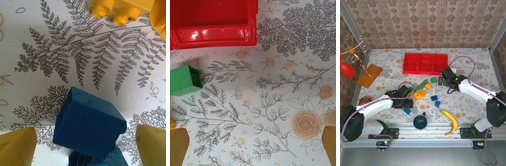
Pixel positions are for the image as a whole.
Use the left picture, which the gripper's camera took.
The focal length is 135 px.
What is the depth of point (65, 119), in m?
0.079
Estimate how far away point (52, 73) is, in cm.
10.5
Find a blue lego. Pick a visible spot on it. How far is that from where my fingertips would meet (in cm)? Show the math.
Where the fingertips would meet: at (85, 132), depth ≈ 9.4 cm
Blue lego: at (89, 124), depth ≈ 8.2 cm
Ahead = object depth - fingertip depth = 8.2 - 9.4 = -1.2 cm
Right of the fingertips ≈ 0.2 cm
Down from the fingertips ≈ -0.9 cm
Straight-line distance = sqrt(ahead^2 + right^2 + down^2) = sqrt((-1.2)^2 + 0.2^2 + (-0.9)^2) = 1.5 cm
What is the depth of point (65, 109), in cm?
9.5
